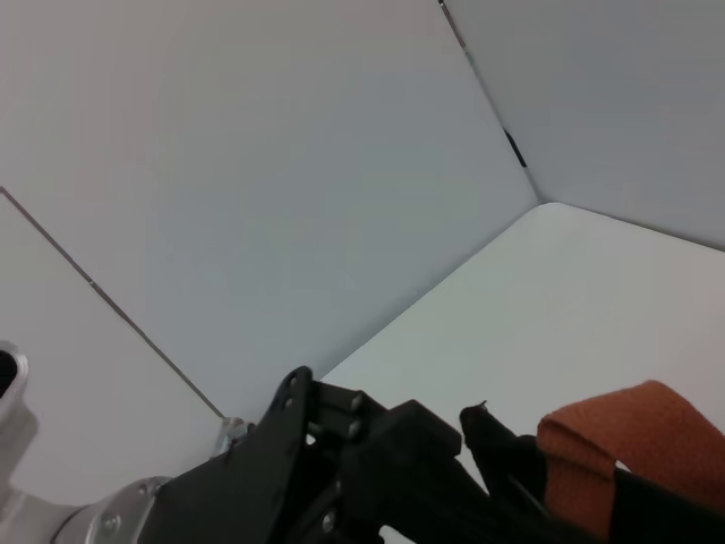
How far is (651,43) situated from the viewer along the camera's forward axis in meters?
0.44

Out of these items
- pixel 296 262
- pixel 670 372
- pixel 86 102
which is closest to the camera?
pixel 670 372

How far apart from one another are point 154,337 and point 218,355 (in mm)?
62

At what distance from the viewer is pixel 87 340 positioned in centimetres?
61.0

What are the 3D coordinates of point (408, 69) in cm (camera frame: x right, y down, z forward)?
(3.5, -18.9, 63.9)

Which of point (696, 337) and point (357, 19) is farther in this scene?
point (357, 19)

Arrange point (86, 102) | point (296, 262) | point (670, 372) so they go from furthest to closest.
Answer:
1. point (296, 262)
2. point (86, 102)
3. point (670, 372)

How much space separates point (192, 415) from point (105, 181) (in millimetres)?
240

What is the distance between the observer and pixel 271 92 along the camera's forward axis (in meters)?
0.60

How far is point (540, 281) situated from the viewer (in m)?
0.61

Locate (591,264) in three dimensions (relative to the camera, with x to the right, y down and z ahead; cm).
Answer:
(19.0, -0.8, 59.0)

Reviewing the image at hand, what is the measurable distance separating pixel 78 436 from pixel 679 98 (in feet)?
1.87

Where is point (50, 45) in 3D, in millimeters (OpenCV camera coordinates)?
(-243, -173, 525)

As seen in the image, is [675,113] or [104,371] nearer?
[675,113]

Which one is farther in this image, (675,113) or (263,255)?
(263,255)

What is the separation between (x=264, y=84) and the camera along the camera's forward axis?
0.59 m

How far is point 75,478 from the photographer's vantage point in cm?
64.9

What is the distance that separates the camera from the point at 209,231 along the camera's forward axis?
0.62 m

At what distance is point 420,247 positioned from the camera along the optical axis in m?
0.71

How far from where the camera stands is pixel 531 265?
25.20 inches

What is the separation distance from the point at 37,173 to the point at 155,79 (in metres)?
0.12

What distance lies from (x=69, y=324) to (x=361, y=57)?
34.8cm
